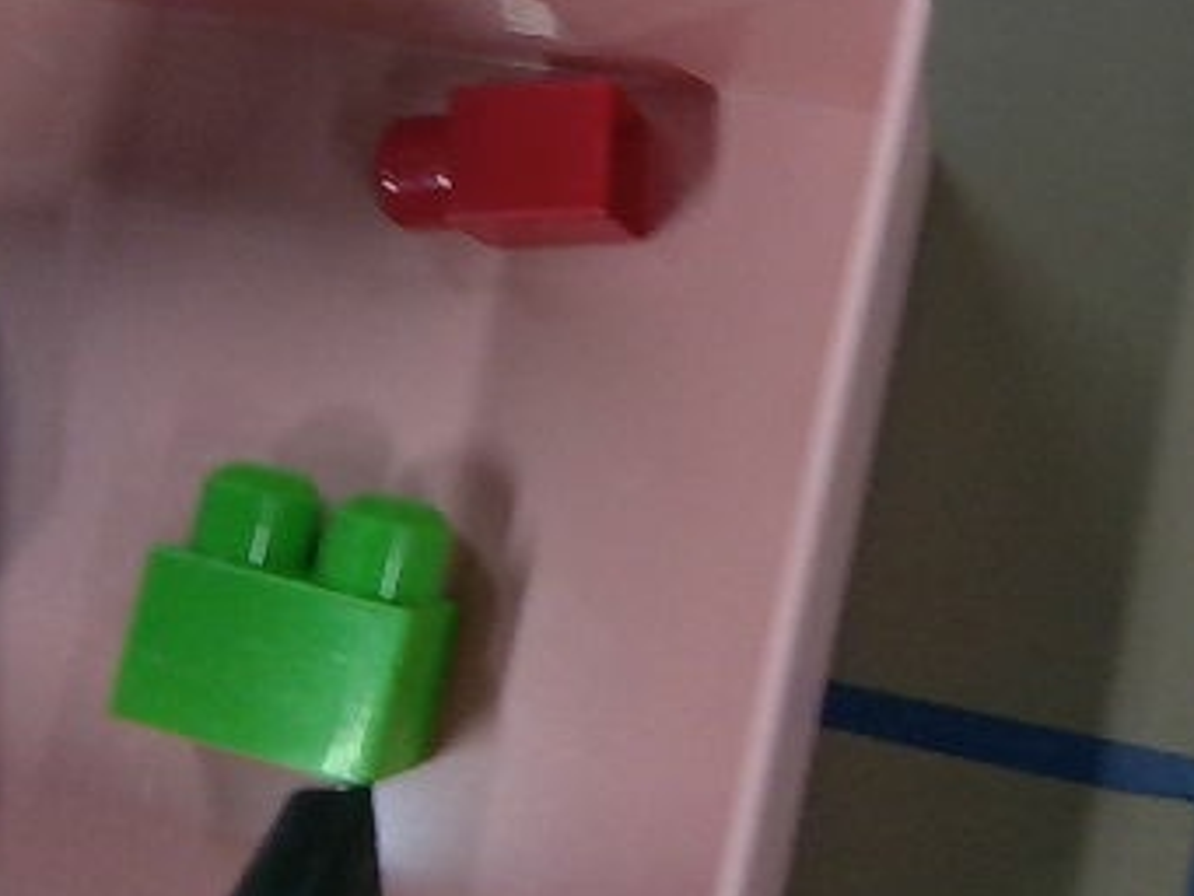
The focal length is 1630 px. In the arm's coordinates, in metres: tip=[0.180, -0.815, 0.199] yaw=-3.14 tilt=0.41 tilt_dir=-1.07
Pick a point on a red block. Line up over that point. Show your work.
Red block: pixel (537, 159)
Going straight down, the gripper lands at: (999, 716)
Gap right in the picture: about -0.091 m
Gap up in the picture: about 0.120 m
Picture right, in the arm's axes = (cos(yaw), sin(yaw)) = (cos(-3.14), sin(-3.14)) = (-1.000, -0.002)
Picture up, in the arm's axes = (-sin(yaw), cos(yaw)) = (0.002, -1.000)
Move = gap right * picture right + gap up * picture up = -0.091 * (-1.000, -0.002) + 0.120 * (0.002, -1.000) = (0.091, -0.120) m
Goal = tip + move = (0.180, -0.815) + (0.091, -0.120) = (0.271, -0.935) m
Length of the move = sqrt(0.091^2 + (-0.120)^2) = 0.151 m
Lined up before moving (within 0.02 m)? 0.151 >= 0.02, so no
